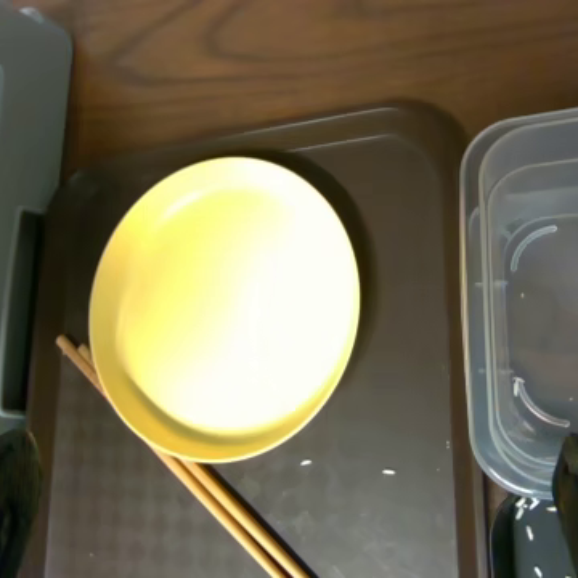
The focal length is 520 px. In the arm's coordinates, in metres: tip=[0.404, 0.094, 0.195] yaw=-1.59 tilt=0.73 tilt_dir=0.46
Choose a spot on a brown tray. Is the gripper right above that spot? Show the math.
Brown tray: at (365, 522)
Where the gripper would land: (434, 424)
Offset right in the picture ~ -0.039 m
Offset up in the picture ~ -0.053 m
Picture right, in the arm's axes = (cos(yaw), sin(yaw)) = (cos(-1.59), sin(-1.59)) = (-0.019, -1.000)
Picture up, in the arm's axes = (-sin(yaw), cos(yaw)) = (1.000, -0.019)
Move = offset right * picture right + offset up * picture up = -0.039 * (-0.019, -1.000) + (-0.053) * (1.000, -0.019) = (-0.052, 0.040) m
New position = tip + move = (0.404, 0.094) + (-0.052, 0.040) = (0.352, 0.134) m
Length of the move = sqrt((-0.052)**2 + 0.040**2) = 0.066 m
Lined up (within 0.02 m)? 0.066 >= 0.02, so no
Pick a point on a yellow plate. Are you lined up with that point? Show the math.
Yellow plate: at (225, 305)
Where the gripper would land: (434, 424)
Offset right in the picture ~ -0.125 m
Offset up in the picture ~ 0.070 m
Picture right, in the arm's axes = (cos(yaw), sin(yaw)) = (cos(-1.59), sin(-1.59)) = (-0.019, -1.000)
Picture up, in the arm's axes = (-sin(yaw), cos(yaw)) = (1.000, -0.019)
Move = offset right * picture right + offset up * picture up = -0.125 * (-0.019, -1.000) + 0.070 * (1.000, -0.019) = (0.072, 0.124) m
New position = tip + move = (0.404, 0.094) + (0.072, 0.124) = (0.476, 0.218) m
Length of the move = sqrt(0.072**2 + 0.124**2) = 0.143 m
Lined up (within 0.02 m)? 0.143 >= 0.02, so no
